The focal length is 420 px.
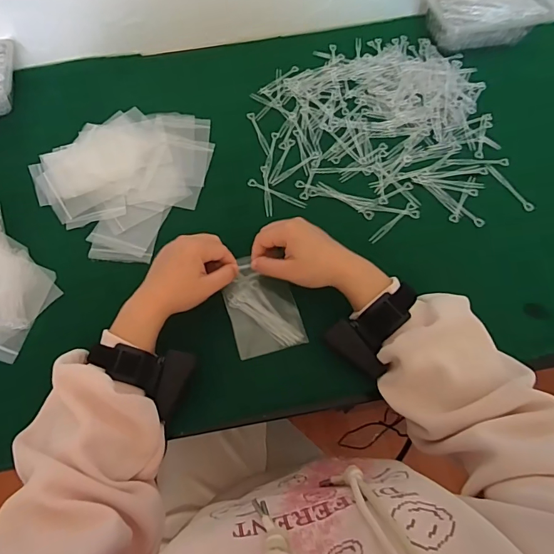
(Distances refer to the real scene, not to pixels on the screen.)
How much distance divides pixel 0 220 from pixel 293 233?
373 mm

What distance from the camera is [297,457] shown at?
0.647 metres

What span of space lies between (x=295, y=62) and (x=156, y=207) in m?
0.347

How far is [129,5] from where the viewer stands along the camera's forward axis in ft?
2.138

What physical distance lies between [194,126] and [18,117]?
0.271 meters

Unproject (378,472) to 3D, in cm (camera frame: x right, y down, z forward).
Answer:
(9.4, 18.5, 40.4)

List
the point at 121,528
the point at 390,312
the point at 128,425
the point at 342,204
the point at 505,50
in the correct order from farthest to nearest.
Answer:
the point at 505,50 → the point at 342,204 → the point at 390,312 → the point at 128,425 → the point at 121,528

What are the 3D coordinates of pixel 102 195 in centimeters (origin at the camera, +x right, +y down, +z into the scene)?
(-23.6, -11.0, 54.5)

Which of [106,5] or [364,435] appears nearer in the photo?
[106,5]

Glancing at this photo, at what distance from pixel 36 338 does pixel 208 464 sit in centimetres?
28.5

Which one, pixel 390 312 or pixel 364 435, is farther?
pixel 364 435

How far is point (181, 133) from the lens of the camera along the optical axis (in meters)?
0.602

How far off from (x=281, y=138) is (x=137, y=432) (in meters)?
0.442

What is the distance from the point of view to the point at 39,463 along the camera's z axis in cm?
33.4

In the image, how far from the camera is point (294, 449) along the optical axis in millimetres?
655

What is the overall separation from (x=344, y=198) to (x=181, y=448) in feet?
1.348

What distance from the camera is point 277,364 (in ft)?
1.731

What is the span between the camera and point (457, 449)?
39.1cm

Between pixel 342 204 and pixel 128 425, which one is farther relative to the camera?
pixel 342 204

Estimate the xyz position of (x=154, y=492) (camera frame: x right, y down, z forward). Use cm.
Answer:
(-11.5, 20.3, 38.1)

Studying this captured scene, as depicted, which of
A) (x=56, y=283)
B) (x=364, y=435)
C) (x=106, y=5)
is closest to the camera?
(x=56, y=283)

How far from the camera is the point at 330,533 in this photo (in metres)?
0.309

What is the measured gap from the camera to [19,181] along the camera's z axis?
21.45 inches
